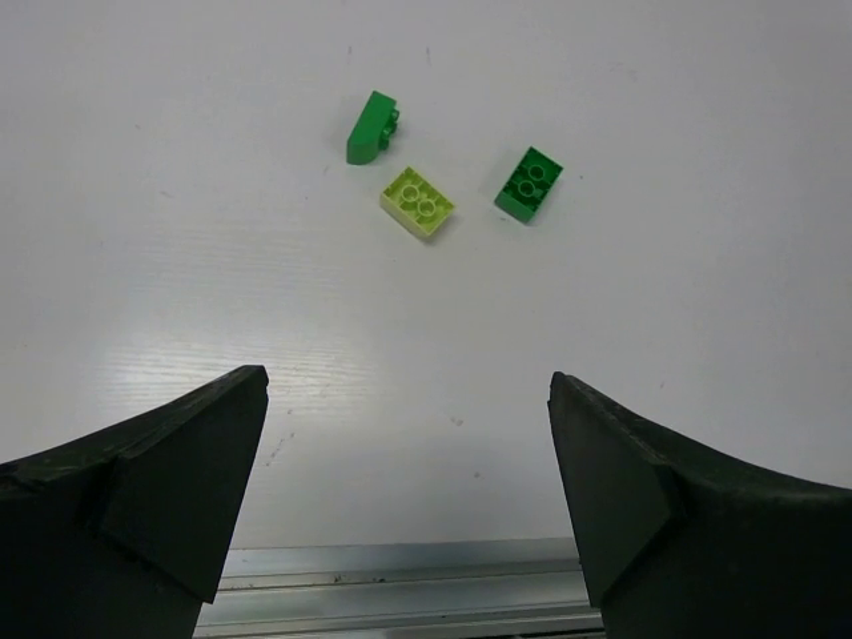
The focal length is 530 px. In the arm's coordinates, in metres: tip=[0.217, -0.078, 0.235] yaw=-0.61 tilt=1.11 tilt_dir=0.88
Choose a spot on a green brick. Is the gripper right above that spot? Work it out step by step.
Green brick: pixel (527, 187)
Going straight down, the gripper lands at: (364, 417)
Offset right in the picture ≈ 0.116 m
Offset up in the picture ≈ 0.175 m
Picture right, in the arm's axes = (cos(yaw), sin(yaw)) = (cos(-0.61), sin(-0.61)) = (0.820, -0.573)
Picture up, in the arm's axes = (-sin(yaw), cos(yaw)) = (0.573, 0.820)
Move = offset right × picture right + offset up × picture up = 0.116 × (0.820, -0.573) + 0.175 × (0.573, 0.820) = (0.195, 0.077) m
Target = tip + move = (0.217, -0.078) + (0.195, 0.077) = (0.412, -0.001) m
Distance to move = √(0.195² + 0.077²) = 0.210 m
Lined up (within 0.02 m)? 0.210 ≥ 0.02, so no
